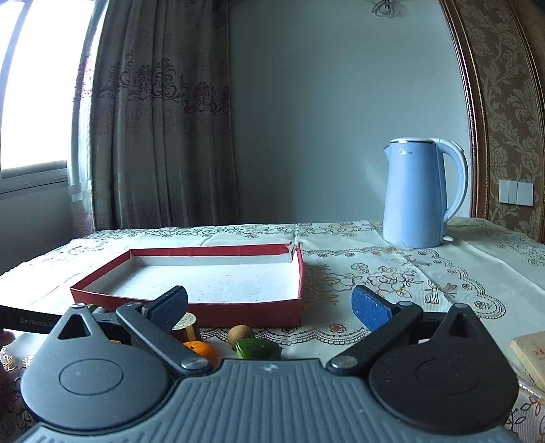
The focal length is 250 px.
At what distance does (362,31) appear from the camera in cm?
89.5

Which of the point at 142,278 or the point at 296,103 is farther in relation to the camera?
the point at 296,103

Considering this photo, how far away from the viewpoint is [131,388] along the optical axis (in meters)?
0.043

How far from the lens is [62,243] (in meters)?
0.778

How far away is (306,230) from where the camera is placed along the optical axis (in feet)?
2.128

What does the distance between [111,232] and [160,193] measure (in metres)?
0.338

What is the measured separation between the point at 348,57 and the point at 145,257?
1186 mm

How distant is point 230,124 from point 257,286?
1.258 m

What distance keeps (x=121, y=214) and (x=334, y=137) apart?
3.192ft

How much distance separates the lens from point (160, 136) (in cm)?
97.7

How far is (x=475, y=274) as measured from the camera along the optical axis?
313mm

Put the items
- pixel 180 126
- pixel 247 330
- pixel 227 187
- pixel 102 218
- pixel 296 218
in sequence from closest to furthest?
pixel 247 330
pixel 102 218
pixel 180 126
pixel 296 218
pixel 227 187

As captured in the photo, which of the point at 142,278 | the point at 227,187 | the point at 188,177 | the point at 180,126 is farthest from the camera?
the point at 227,187

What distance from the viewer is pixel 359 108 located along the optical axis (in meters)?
1.014

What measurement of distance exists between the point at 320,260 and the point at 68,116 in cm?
107.2

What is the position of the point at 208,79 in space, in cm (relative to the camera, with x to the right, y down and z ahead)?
(-33.9, -81.4, 120.8)

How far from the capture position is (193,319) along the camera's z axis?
22.6cm

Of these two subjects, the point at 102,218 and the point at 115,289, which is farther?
the point at 102,218

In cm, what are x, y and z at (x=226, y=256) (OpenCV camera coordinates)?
(-7.6, 5.1, 43.7)

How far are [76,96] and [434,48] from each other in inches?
59.72

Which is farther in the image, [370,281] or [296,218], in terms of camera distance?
[296,218]

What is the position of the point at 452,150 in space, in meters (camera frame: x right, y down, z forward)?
(0.373, -0.156, 0.407)

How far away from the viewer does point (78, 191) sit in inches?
30.50
